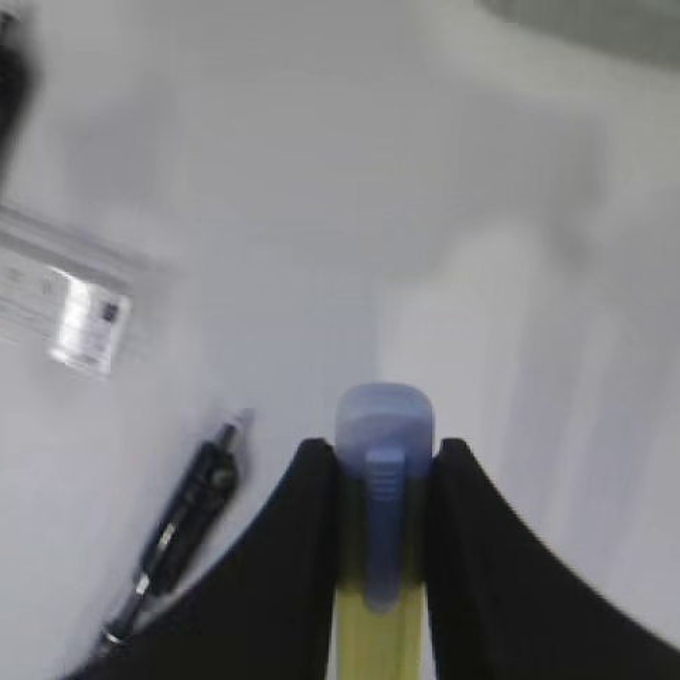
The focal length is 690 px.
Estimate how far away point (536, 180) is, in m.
0.21
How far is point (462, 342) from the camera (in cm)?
21.6
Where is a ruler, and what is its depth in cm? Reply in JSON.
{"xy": [43, 295], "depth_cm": 21.0}
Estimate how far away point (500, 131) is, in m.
0.21
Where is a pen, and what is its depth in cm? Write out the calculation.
Location: (174, 543)
Edges: (155, 528), (198, 551)
Size in the image = √((198 - 155)² + (551 - 528)²) = 49 px
Real size ≈ 1.5 cm
Depth = focal length · real size / size in the image = 690 · 1.5 / 49 = 21.1 cm
